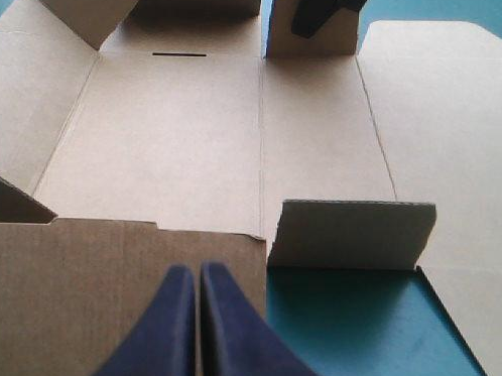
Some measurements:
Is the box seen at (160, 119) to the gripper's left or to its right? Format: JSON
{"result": "left"}
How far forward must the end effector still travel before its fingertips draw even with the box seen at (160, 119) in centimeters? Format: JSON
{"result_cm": 33}
